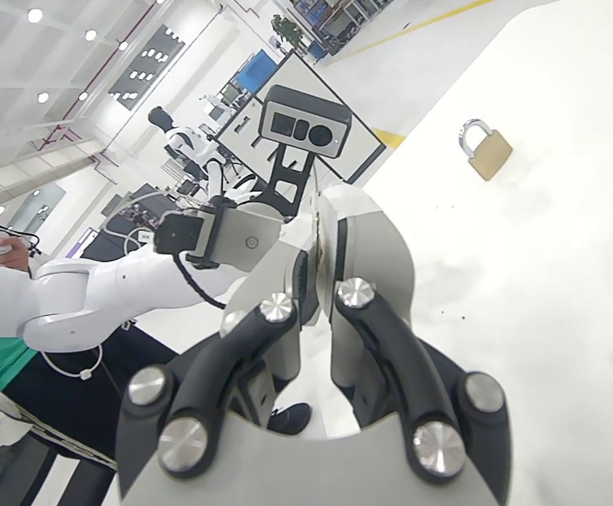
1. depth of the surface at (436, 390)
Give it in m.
It's roughly 0.07 m from the lens.
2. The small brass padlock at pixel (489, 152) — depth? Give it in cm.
Around 36 cm.
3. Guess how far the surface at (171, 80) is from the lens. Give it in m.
Roughly 5.57 m from the viewpoint.
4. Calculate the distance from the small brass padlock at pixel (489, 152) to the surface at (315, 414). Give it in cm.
Roughly 33 cm in a straight line.
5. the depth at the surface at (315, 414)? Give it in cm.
38 cm or so.
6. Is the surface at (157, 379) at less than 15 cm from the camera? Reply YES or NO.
YES
